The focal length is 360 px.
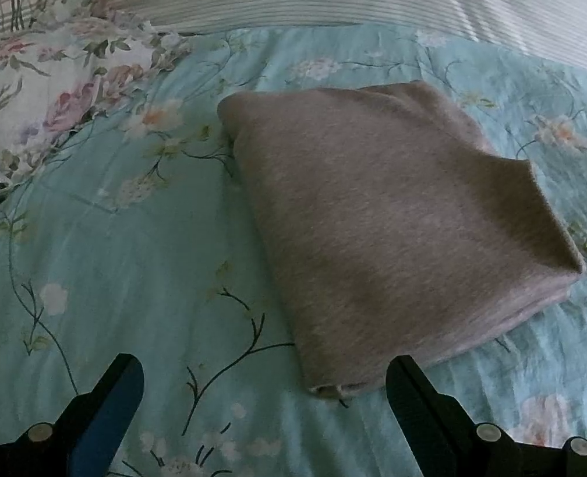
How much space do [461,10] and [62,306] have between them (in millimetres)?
743

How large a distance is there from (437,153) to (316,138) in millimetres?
102

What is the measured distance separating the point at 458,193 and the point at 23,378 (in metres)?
0.348

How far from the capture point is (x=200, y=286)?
24.7 centimetres

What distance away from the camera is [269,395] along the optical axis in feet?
0.619

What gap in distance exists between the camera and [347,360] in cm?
18.0

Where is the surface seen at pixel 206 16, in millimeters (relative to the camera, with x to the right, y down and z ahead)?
(-151, -413, 561)

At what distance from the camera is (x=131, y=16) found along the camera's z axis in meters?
0.554

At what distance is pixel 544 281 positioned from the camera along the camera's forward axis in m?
0.198

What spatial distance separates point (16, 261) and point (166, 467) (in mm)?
248

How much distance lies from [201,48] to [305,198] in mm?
455

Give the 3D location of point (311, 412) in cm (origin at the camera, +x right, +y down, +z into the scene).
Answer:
(1.1, 9.5, 18.1)

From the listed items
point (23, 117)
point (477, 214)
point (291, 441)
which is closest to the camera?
point (291, 441)

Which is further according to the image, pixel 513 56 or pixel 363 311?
pixel 513 56

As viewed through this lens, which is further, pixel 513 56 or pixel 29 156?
pixel 513 56

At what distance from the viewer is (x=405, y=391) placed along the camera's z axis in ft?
0.321

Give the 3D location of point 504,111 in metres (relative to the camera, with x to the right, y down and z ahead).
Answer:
(0.304, -0.184, 0.429)

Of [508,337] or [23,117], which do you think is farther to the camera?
[23,117]

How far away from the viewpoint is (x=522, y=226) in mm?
230

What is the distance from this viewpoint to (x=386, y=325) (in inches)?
7.36

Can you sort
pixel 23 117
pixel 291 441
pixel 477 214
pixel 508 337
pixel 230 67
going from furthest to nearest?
pixel 230 67
pixel 23 117
pixel 477 214
pixel 508 337
pixel 291 441

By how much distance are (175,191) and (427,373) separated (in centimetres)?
26.2

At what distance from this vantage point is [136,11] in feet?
1.805
